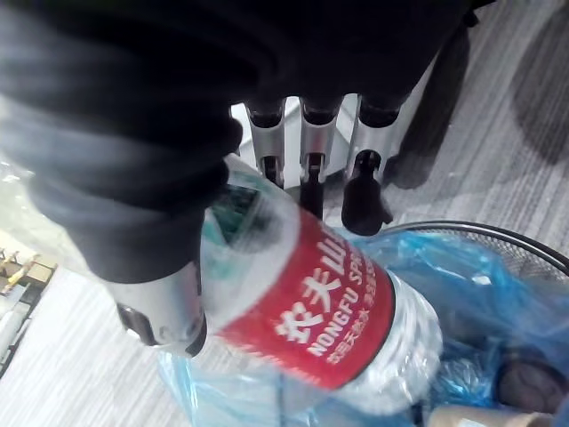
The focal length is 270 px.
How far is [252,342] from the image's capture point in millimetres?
83

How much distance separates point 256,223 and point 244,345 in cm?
3.8

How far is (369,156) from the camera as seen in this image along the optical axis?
0.112 metres

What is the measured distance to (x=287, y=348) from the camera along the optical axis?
8.6cm

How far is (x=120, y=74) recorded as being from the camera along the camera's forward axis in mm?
36

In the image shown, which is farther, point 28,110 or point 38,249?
point 38,249

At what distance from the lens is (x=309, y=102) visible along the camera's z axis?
0.089m

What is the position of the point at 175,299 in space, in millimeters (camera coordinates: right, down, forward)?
(-25, 18, 64)

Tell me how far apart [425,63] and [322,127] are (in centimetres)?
5.8

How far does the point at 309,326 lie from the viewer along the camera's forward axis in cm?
8.7

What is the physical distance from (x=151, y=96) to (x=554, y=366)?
23.3cm

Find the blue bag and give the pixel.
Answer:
(462, 374)

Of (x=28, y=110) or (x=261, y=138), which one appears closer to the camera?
(x=28, y=110)

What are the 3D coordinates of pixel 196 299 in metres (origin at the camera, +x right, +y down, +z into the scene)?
(-0.021, 0.020, 0.070)

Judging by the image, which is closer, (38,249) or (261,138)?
(38,249)

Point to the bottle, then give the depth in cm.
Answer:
(329, 311), 8.9 cm

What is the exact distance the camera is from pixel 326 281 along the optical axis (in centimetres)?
8.8

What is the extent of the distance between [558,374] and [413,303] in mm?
120

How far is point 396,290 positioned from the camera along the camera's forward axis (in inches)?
4.36
